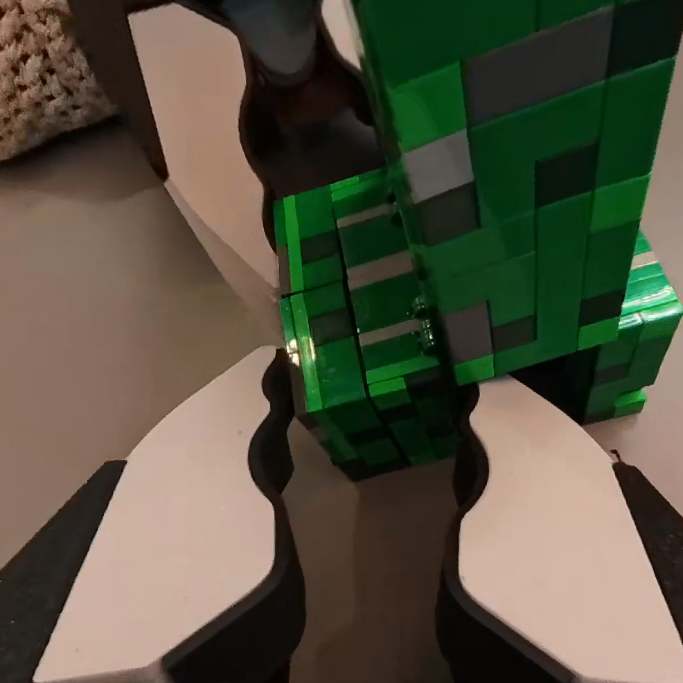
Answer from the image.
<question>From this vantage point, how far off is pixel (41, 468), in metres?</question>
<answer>0.196 metres.</answer>
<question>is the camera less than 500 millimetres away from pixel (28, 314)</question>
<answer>Yes.</answer>
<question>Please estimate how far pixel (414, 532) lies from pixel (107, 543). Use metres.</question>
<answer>0.091 metres.</answer>
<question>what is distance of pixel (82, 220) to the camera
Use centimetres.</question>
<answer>26.1 centimetres.</answer>
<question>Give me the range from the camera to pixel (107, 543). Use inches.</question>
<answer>3.0 inches.</answer>
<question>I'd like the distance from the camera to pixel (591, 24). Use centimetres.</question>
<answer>6.1 centimetres.</answer>
